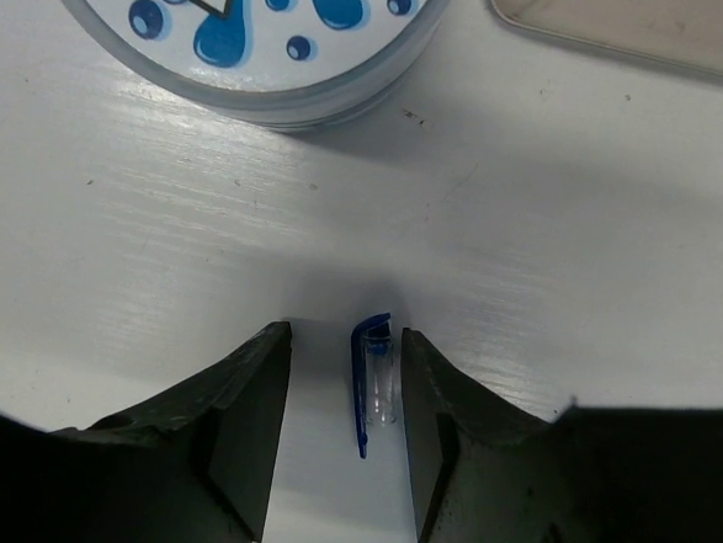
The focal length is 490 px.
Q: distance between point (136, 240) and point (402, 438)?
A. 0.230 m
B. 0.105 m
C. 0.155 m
B.

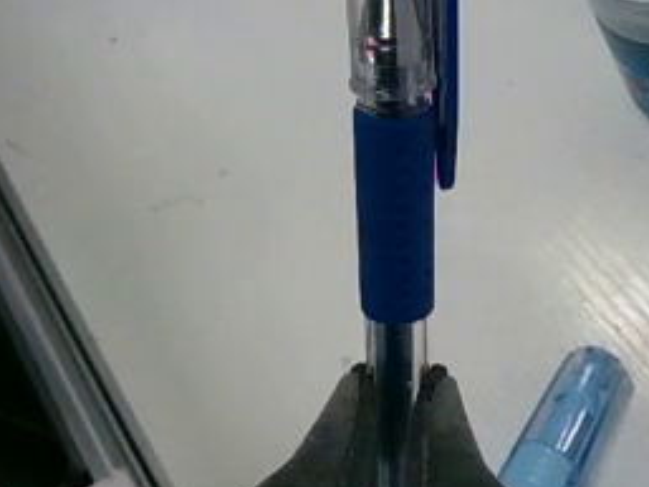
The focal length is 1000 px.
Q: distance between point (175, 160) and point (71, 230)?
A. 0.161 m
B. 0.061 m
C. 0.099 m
B.

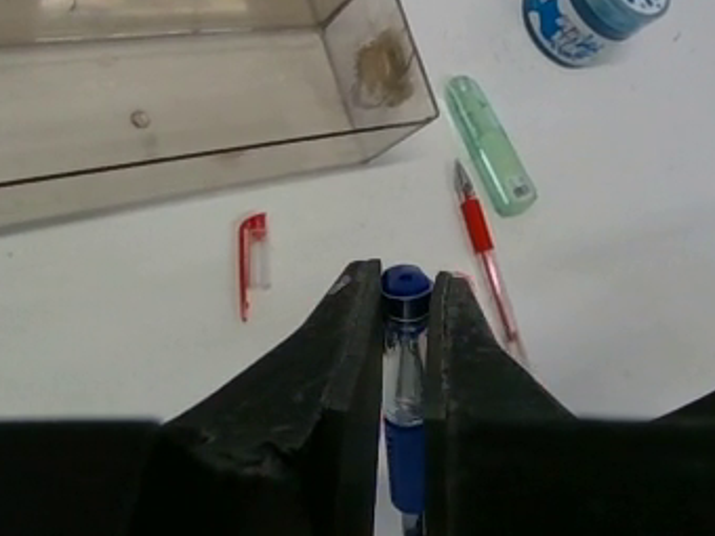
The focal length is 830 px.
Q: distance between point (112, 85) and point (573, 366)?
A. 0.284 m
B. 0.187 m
A.

